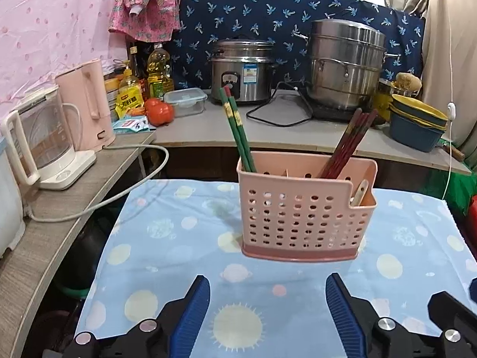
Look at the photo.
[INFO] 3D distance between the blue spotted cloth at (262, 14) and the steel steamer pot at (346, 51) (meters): 0.491
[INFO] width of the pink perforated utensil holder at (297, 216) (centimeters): 17.7
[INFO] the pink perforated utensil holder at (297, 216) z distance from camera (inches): 12.1
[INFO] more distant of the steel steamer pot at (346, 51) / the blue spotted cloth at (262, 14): blue spotted cloth
